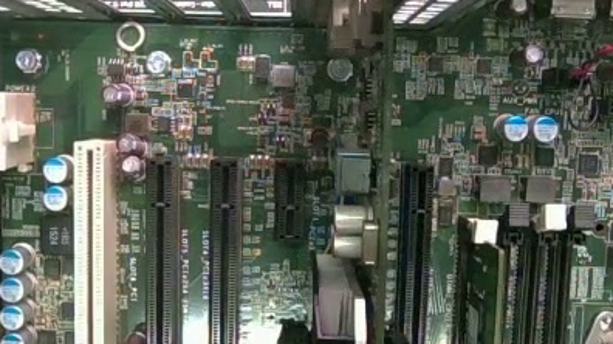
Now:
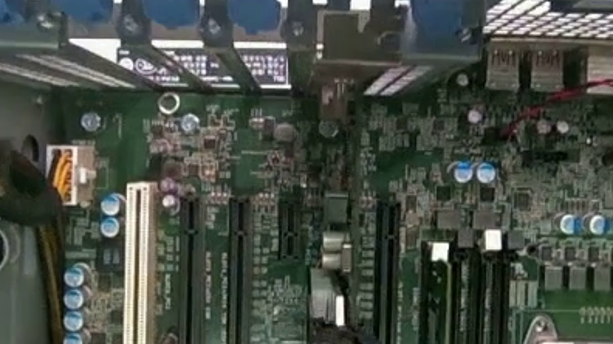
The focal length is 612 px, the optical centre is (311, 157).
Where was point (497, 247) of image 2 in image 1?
[561, 226]
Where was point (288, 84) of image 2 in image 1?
[287, 11]
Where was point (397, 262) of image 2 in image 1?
[427, 243]
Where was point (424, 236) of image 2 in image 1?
[463, 210]
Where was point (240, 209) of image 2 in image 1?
[225, 175]
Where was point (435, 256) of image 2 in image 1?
[480, 237]
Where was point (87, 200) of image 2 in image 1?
[26, 163]
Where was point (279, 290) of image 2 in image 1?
[275, 278]
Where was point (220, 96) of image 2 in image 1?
[198, 28]
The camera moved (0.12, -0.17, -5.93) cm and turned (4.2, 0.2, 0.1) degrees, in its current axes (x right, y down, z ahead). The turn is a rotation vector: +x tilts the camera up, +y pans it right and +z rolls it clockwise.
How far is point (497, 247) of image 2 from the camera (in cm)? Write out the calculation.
Same point in image 1: (561, 226)
Lens distortion: small
Corrected for the turn = (561, 226) rotated by (-4.2, -0.2, -0.1) degrees = (561, 271)
Shift in x = 561 − 497 = 64 px
Pixels from centre = 561 − 311 = 250 px
Depth = (focal length × move right − pixels from centre × move ahead) / shift = (612 × 0.12 − 250 × (-5.93)) / 64 = (73.44 − (-1482.5)) / 64 = 1555.94 / 64 = 24.3 cm
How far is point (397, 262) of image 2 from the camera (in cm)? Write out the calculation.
Same point in image 1: (427, 243)
Lens distortion: small
Corrected for the turn = (427, 243) rotated by (-4.2, -0.2, -0.1) degrees = (426, 289)
Shift in x = 426 − 397 = 29 px
Pixels from centre = 426 − 311 = 115 px
Depth = (focal length × move right − pixels from centre × move ahead) / shift = (612 × 0.12 − 115 × (-5.93)) / 29 = (73.44 − (-681.95)) / 29 = 755.39 / 29 = 26.0 cm
